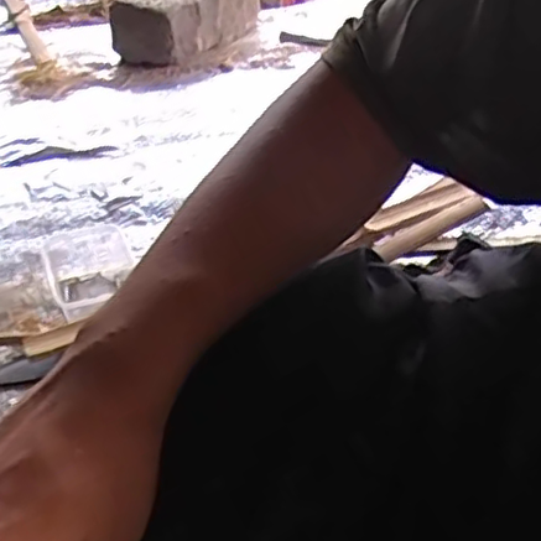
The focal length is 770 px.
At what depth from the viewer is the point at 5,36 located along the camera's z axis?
1256 millimetres

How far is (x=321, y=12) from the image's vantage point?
129.8 cm

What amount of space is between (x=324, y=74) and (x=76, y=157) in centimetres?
57.7

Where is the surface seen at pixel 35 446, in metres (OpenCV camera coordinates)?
(-0.091, 0.068, 0.300)

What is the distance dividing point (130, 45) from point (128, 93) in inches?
4.12

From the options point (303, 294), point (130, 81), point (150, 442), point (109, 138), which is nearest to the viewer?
point (150, 442)

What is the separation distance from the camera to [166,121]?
3.248 feet

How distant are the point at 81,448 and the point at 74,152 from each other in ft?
2.259

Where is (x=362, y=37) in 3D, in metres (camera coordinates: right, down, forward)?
(0.049, -0.124, 0.402)

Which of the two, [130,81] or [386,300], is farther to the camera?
[130,81]

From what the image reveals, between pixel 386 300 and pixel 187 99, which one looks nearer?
pixel 386 300

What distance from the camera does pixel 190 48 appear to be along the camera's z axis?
1120 millimetres

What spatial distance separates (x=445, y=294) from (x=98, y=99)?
74.1 centimetres

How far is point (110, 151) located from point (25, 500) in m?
0.691

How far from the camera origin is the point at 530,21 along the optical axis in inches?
12.78

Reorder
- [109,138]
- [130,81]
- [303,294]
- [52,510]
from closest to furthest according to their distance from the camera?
[52,510] < [303,294] < [109,138] < [130,81]

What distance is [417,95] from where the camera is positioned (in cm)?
36.8

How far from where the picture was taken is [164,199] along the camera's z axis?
84.4 cm

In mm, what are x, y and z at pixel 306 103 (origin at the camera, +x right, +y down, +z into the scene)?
(19, -89, 404)

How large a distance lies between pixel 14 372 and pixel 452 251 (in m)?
0.410

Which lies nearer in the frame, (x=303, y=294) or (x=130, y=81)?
(x=303, y=294)

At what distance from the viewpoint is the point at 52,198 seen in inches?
33.18

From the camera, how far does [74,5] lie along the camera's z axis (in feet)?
4.619
